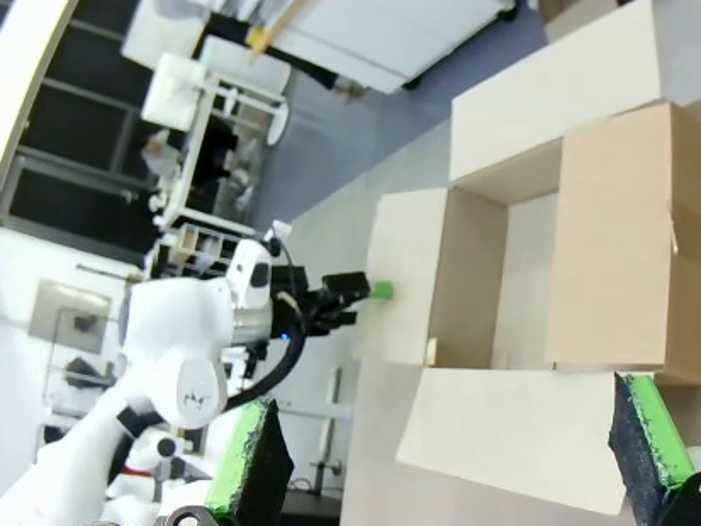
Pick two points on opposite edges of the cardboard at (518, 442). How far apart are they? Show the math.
Real size ~ 12.1 cm
Edge pixels: (507, 489), (535, 372)
Apparent size = sqrt((535 - 507)**2 + (489 - 372)**2) = 120 px
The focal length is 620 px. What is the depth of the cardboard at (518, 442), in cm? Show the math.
Distance from the camera = focal length * real size / apparent size = 620 * 12.1 / 120 = 62.5 cm
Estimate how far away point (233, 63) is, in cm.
496.4
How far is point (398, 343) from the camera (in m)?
0.80
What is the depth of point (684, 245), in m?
0.51
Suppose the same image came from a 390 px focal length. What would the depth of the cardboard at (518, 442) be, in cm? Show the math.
Distance from the camera = focal length * real size / apparent size = 390 * 12.1 / 120 = 39.3 cm
